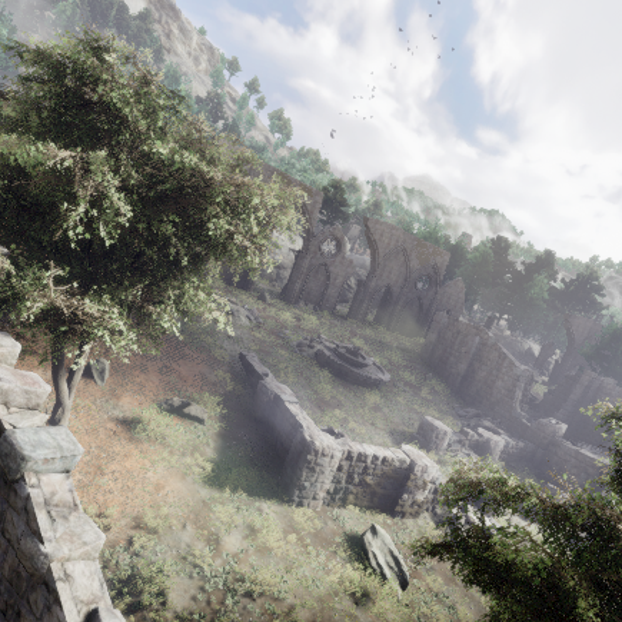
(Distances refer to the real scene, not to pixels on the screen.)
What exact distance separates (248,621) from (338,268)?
1348 inches

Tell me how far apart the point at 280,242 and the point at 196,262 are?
42.1m

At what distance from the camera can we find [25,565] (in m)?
6.30

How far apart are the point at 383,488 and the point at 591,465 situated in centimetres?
1660

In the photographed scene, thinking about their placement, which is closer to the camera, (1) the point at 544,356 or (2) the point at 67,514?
(2) the point at 67,514

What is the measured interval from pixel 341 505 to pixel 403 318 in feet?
108

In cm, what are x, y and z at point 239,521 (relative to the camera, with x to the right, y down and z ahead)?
(-215, 641, 1350)

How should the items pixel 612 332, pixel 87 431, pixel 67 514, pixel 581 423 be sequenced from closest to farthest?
pixel 67 514
pixel 87 431
pixel 581 423
pixel 612 332

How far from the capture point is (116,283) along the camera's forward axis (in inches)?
439

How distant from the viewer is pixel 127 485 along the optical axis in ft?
43.2

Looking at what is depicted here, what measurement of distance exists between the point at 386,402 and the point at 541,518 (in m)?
20.5

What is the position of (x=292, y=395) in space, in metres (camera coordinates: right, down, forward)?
(-0.76, 3.77, 20.04)

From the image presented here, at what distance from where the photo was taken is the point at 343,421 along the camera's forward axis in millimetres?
23427

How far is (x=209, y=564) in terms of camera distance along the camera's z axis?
11.7 metres

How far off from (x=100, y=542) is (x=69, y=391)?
27.8 ft

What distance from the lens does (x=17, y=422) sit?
7.26m

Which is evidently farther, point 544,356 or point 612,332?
point 544,356

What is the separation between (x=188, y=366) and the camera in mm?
21476

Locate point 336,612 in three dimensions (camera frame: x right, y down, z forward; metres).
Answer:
(0.71, 8.37, 11.76)

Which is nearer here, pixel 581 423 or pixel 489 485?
pixel 489 485

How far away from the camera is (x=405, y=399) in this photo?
30.2 metres

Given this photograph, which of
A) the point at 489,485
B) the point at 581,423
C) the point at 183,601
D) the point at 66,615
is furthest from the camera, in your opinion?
the point at 581,423

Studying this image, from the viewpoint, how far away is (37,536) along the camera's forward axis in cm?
631
